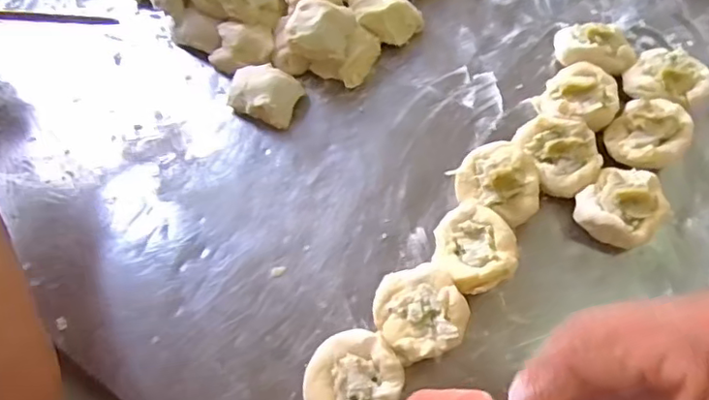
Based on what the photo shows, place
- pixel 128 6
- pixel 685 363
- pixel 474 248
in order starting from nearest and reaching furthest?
pixel 685 363 → pixel 474 248 → pixel 128 6

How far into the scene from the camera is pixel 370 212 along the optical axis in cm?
38.9

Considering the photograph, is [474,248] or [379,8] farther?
[379,8]

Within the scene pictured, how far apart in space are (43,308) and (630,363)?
13.12 inches

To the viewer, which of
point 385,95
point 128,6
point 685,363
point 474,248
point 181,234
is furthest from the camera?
point 128,6

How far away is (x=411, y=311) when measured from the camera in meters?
0.328

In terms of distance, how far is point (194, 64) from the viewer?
18.25 inches

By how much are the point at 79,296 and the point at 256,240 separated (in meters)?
0.115

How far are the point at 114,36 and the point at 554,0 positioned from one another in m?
0.357

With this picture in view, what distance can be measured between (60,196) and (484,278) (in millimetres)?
291

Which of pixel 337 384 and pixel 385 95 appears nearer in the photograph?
pixel 337 384

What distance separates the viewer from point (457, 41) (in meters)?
0.455

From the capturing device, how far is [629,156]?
0.372m

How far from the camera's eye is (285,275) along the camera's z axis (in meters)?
0.370

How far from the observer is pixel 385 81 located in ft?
1.454

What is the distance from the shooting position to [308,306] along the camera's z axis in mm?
360

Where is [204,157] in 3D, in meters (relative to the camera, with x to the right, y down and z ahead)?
(-0.107, -0.031, 0.421)

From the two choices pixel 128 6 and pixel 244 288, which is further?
pixel 128 6

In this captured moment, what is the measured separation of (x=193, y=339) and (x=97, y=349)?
58 millimetres

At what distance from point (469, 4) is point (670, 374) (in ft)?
1.176

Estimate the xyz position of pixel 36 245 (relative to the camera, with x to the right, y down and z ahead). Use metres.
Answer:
(-0.210, 0.030, 0.388)

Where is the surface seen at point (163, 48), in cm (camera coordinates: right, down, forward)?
(-15.5, -12.2, 47.4)

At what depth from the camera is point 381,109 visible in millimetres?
429
